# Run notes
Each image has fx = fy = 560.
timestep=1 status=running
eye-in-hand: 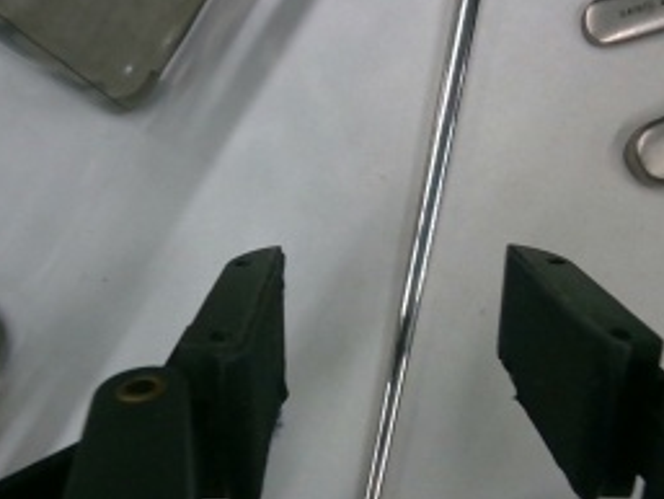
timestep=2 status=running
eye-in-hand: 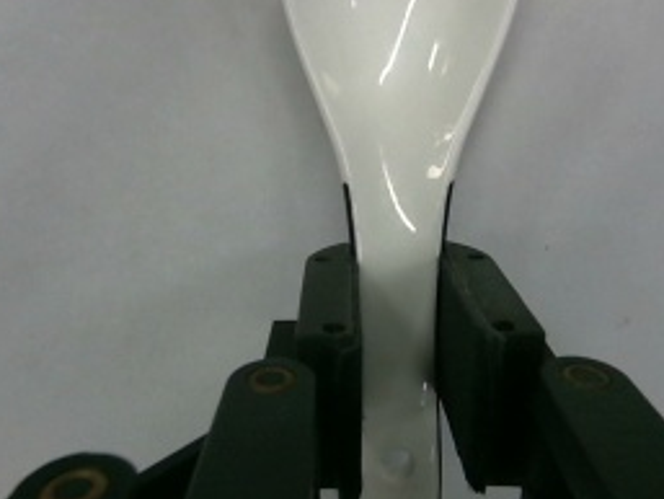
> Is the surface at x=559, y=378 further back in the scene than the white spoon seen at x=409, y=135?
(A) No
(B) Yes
A
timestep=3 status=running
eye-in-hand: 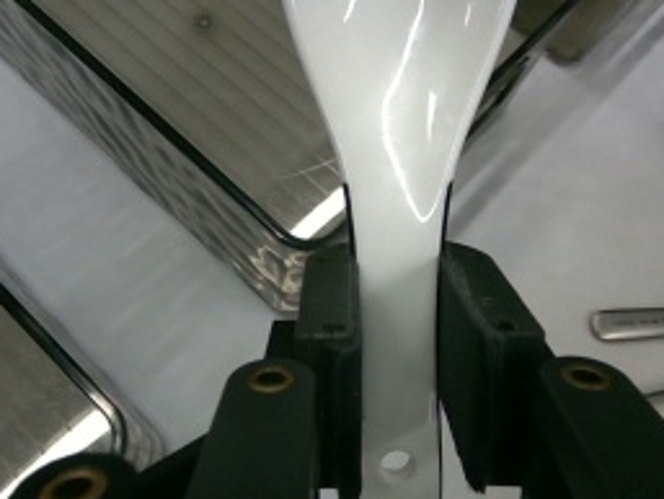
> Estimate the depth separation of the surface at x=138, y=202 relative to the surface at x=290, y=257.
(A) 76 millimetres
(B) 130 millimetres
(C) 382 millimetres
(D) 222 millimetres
A
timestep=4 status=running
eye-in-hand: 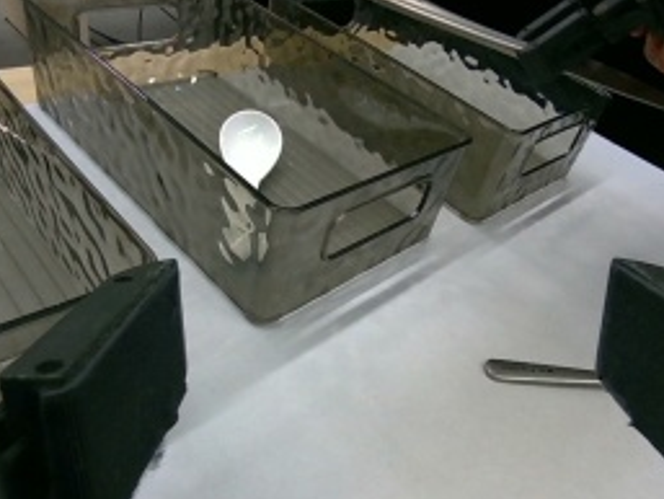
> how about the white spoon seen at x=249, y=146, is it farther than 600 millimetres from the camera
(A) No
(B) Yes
A
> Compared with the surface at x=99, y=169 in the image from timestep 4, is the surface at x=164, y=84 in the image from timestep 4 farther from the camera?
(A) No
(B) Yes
B
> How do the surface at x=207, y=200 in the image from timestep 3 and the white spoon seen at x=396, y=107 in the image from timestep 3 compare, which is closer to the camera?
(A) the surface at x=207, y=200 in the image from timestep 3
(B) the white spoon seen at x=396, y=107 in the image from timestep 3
B
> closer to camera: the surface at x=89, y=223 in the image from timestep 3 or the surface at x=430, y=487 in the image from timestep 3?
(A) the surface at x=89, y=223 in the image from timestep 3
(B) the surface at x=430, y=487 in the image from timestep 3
B
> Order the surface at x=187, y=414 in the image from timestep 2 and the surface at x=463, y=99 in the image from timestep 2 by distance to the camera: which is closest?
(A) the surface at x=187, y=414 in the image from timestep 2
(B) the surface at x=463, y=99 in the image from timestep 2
B
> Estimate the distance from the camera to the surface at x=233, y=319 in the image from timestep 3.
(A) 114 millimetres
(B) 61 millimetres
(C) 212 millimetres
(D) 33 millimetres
C
